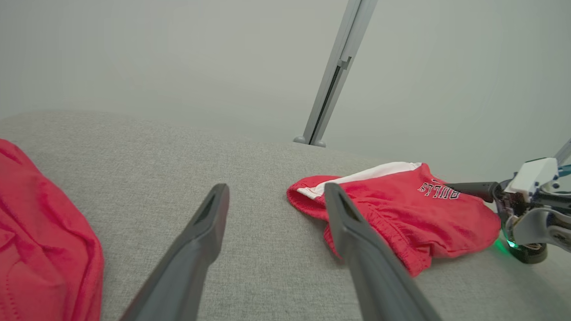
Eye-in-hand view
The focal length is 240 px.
**Between the spot at (406, 60) and the spot at (383, 281), which is further from where the shot was taken? Use a full sentence.**
From the camera's viewpoint, the farther of the spot at (383, 281) and the spot at (406, 60) is the spot at (406, 60).

**Between the spot at (277, 320) and the spot at (417, 191), which is further from where the shot was taken? Use a full sentence.**
From the camera's viewpoint, the farther of the spot at (417, 191) and the spot at (277, 320) is the spot at (417, 191).

**Between the spot at (241, 320) and the spot at (533, 258), which is further from where the shot was taken? Use a full sentence.**
From the camera's viewpoint, the farther of the spot at (533, 258) and the spot at (241, 320) is the spot at (533, 258).

**how far is the spot at (417, 191) from the spot at (277, 320) in real life
Use a full sentence.**
The 3D distance between the spot at (277, 320) and the spot at (417, 191) comes to 0.271 meters.

